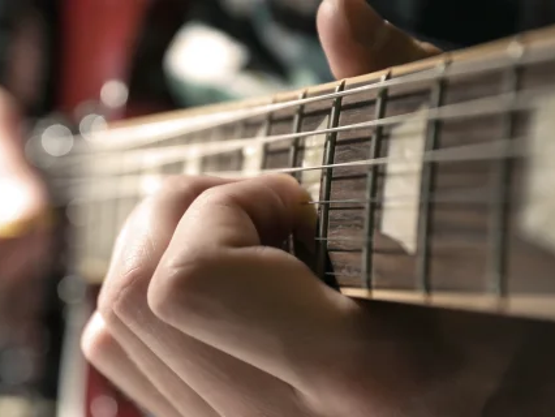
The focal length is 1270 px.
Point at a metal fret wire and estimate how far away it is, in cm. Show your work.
Position in the image: (503, 197)
Opposite edges: (495, 293), (516, 38)
Size in the image = √((516 − 495)² + (293 − 38)²) = 256 px
Real size ≈ 4.8 cm
Distance = focal length × real size ÷ size in the image = 1270 × 4.8 ÷ 256 = 23.8 cm
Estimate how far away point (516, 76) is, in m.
0.238
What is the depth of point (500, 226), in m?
0.237
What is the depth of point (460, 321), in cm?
25.6
